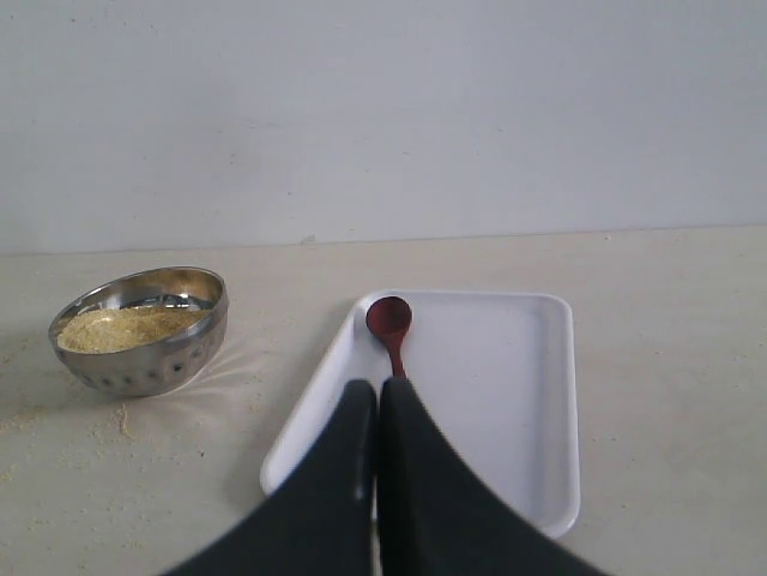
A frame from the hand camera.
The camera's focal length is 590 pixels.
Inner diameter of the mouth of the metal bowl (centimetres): 12.8
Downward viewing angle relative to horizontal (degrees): 28
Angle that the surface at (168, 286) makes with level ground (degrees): 53
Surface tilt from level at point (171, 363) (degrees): 67
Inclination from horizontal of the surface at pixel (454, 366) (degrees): 0
